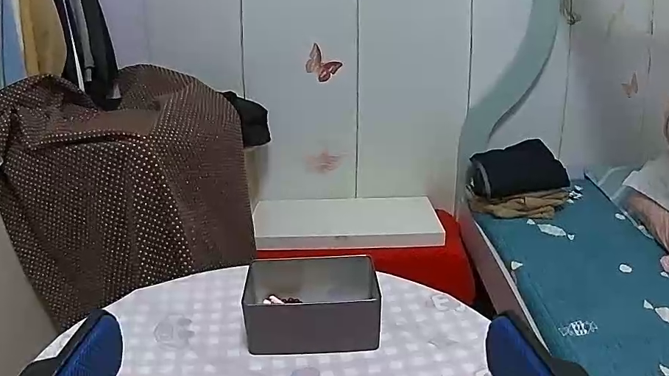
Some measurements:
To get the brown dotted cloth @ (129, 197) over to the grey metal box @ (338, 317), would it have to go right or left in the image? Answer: Right.
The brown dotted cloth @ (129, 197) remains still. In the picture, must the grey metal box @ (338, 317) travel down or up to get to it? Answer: Up.
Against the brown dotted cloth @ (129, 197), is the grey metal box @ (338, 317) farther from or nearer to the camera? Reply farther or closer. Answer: Closer.
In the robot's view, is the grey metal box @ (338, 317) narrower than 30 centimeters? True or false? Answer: True.
